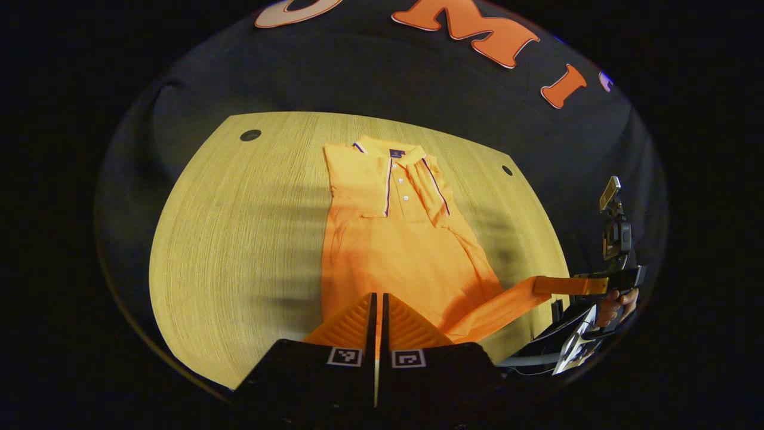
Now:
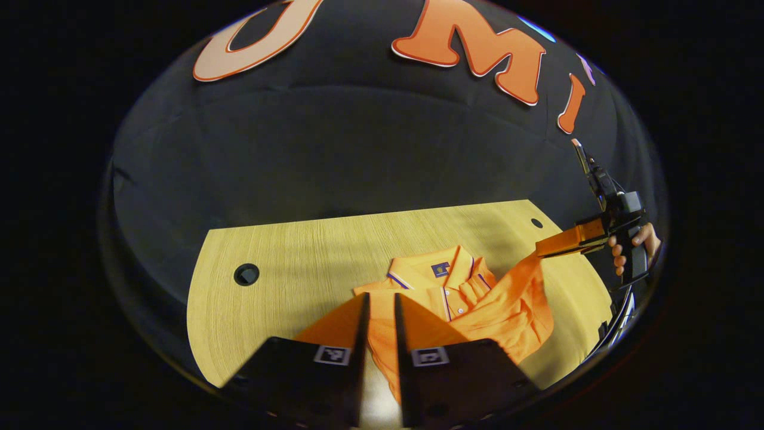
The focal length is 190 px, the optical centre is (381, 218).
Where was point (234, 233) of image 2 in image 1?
[249, 116]
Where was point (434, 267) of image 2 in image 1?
[392, 150]
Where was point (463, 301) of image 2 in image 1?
[406, 176]
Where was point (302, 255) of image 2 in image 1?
[296, 127]
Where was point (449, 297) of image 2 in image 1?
[395, 169]
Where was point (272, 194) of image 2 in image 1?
[290, 87]
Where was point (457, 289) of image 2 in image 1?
[404, 166]
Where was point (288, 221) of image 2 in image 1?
[293, 111]
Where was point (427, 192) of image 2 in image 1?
[405, 108]
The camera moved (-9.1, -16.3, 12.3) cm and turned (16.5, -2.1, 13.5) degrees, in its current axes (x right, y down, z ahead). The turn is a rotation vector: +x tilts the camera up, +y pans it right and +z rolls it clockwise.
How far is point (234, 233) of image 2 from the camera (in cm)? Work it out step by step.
In image 1: (249, 116)
Lens distortion: too large to triangulate
Depth ≈ 34.6 cm
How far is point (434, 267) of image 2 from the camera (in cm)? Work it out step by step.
In image 1: (392, 150)
Lens distortion: too large to triangulate
Depth ≈ 34.8 cm
